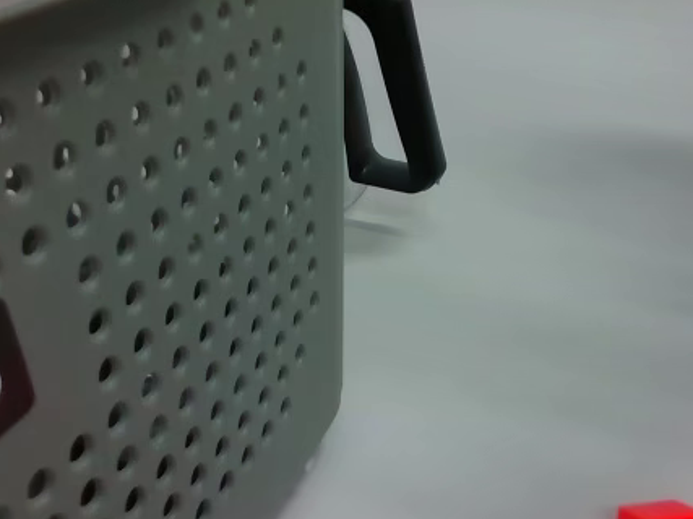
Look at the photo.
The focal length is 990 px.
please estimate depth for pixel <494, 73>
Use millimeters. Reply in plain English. The depth of pixel <494, 73> is 606 millimeters.
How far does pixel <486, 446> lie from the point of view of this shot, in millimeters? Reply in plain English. In camera coordinates, pixel <486, 446> has a depth of 294 millimeters.
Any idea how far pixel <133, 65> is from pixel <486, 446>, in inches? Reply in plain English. The actual distance between pixel <133, 65> and pixel <486, 446> is close to 6.8 inches.
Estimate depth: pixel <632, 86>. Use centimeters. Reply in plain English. Relative to the camera, pixel <632, 86> sits at a depth of 57.5 centimeters.
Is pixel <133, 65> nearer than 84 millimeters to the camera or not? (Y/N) N
